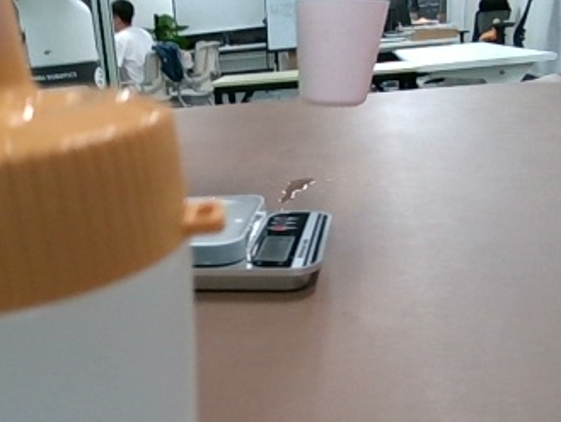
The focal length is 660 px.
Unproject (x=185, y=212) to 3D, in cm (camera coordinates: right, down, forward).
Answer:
(-1.3, 0.0, 9.0)

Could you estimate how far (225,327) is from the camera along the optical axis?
1.296ft

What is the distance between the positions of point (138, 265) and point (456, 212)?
0.56m

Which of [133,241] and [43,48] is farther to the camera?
[43,48]

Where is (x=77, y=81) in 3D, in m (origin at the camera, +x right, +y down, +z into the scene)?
(-0.330, -0.211, 1.063)

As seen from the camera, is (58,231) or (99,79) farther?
(99,79)

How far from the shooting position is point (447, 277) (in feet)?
1.51

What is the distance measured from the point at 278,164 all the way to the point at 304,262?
0.45m

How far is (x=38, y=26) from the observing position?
1031 mm

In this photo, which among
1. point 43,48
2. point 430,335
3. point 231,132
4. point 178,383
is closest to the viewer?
point 178,383

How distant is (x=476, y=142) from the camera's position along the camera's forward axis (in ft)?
3.10

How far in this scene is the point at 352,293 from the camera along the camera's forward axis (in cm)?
44.0

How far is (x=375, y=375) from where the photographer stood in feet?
1.09

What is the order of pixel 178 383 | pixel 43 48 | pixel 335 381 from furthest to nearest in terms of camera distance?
pixel 43 48, pixel 335 381, pixel 178 383

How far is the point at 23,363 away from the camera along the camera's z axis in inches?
2.94

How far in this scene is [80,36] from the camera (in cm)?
106.1

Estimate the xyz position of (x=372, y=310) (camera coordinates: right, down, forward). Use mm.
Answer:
(56, 61, 413)

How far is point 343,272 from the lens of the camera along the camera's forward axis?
480mm

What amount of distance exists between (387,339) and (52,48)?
85.9cm

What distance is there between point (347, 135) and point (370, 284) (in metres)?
0.64

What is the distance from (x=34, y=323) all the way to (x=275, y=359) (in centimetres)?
29.0

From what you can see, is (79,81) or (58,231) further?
(79,81)

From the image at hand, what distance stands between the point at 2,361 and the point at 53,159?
25mm
